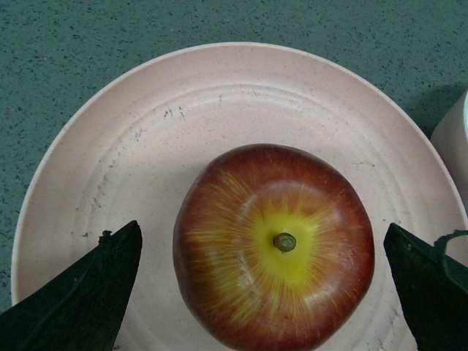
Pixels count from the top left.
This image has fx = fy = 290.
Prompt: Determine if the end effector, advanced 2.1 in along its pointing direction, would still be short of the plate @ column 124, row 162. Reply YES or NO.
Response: YES.

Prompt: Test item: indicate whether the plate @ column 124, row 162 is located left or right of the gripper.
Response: From what I can see, left.

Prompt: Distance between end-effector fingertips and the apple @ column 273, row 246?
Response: About 1 cm from the apple @ column 273, row 246.

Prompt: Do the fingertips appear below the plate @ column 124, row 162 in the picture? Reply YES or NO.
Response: YES.

